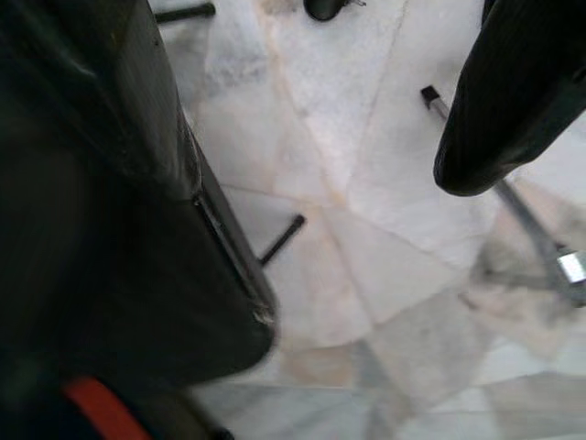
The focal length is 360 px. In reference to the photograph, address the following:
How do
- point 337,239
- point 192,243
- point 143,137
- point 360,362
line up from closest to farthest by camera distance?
point 143,137 → point 192,243 → point 337,239 → point 360,362

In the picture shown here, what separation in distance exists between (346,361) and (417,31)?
718 millimetres

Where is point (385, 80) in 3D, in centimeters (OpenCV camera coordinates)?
(16.3, -24.7, 64.2)

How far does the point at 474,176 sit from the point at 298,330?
81.8 centimetres

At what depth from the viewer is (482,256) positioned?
2.601ft

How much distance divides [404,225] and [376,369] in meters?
0.390

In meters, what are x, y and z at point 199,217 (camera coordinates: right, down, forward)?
(-0.078, -0.004, 0.309)

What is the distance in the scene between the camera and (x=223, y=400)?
0.926 meters

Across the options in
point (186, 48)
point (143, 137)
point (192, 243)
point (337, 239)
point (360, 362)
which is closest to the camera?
point (143, 137)

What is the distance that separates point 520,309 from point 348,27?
2.380 ft

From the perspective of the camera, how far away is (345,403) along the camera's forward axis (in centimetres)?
95.0

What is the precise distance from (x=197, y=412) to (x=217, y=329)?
69.6cm

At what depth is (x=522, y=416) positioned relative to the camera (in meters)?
0.992

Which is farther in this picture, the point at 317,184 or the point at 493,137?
the point at 317,184

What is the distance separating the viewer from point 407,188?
72.4 cm

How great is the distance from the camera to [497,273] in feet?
2.663

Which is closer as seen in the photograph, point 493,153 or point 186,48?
point 493,153

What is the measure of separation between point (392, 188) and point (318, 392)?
1.820ft

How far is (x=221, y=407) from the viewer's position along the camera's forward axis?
3.070 feet

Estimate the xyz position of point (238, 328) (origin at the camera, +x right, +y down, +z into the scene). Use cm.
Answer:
(-5.3, 10.4, 36.4)

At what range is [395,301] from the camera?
83.6 cm

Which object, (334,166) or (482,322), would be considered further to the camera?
(482,322)

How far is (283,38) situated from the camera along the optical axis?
61.5cm
